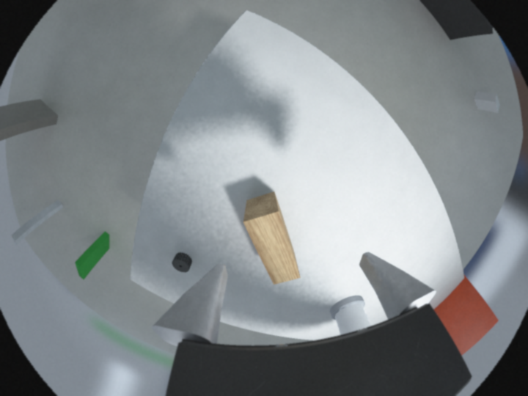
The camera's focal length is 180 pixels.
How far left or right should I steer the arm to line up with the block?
Left by 1.2 cm

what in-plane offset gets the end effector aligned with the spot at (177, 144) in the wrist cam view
Left by 12.7 cm; up by 7.0 cm

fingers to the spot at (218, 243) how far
Approx. 17.5 cm

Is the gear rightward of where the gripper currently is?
No

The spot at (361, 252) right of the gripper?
Yes

